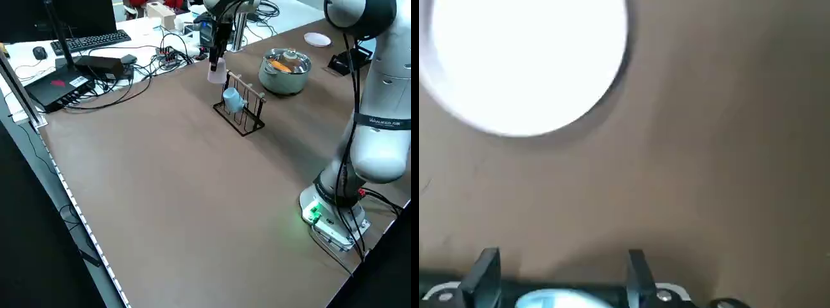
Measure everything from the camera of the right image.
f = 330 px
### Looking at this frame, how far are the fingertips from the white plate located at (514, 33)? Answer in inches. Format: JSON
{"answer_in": 8.4}

